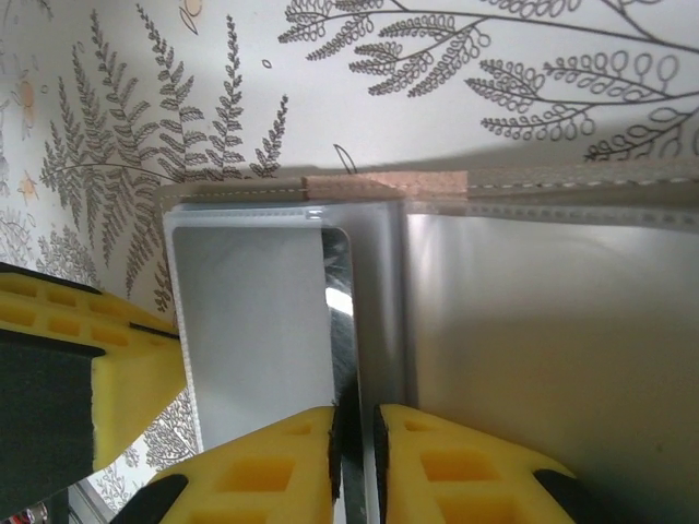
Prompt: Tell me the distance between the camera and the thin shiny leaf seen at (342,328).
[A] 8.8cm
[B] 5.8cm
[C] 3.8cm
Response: [A]

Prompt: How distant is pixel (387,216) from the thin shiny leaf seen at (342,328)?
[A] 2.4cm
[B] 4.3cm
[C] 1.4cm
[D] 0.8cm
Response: [A]

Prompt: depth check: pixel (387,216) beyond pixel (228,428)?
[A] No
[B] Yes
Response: [A]

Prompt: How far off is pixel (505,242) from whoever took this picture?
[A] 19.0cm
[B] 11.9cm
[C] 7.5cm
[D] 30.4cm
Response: [C]

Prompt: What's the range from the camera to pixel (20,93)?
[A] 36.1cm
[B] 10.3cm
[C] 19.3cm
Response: [C]

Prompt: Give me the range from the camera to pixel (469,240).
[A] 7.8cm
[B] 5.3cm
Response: [A]

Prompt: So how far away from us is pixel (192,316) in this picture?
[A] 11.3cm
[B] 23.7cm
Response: [A]

